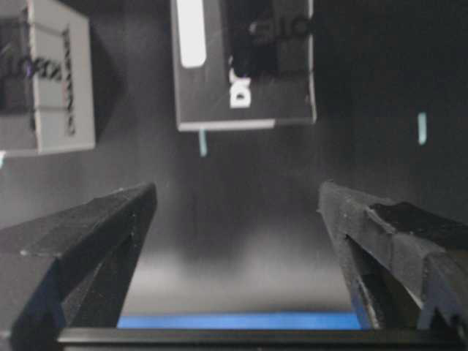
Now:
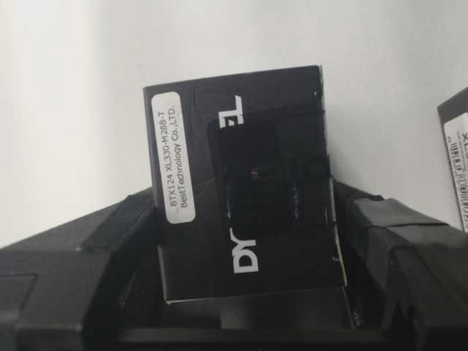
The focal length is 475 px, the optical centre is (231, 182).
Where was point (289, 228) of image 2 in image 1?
moved
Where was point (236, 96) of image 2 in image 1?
out of view
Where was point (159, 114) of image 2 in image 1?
out of view
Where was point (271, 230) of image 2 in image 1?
moved
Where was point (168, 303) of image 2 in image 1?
moved
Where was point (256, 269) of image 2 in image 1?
moved
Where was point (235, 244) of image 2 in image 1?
moved
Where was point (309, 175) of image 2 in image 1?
moved
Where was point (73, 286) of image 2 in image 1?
on the gripper
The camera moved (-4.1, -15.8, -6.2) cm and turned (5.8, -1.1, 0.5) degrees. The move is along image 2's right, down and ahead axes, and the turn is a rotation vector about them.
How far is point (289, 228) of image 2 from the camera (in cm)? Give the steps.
Match in image 1: it moved, so can't triangulate
Depth ~ 11.4 cm
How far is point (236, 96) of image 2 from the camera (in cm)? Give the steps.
Match in image 1: out of view, so can't triangulate
Depth ~ 11.5 cm
